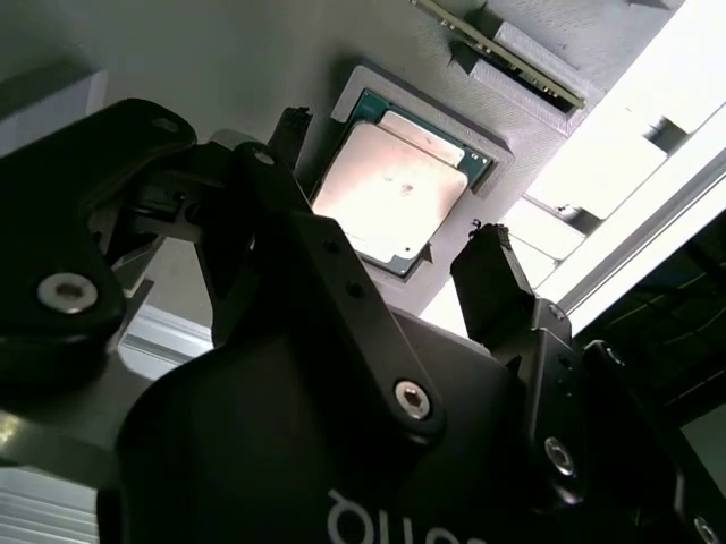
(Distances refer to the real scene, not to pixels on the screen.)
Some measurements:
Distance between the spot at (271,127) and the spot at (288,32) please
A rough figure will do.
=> 3 cm
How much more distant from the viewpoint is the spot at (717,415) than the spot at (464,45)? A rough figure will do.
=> 89 cm
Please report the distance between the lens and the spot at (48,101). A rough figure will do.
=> 12 cm
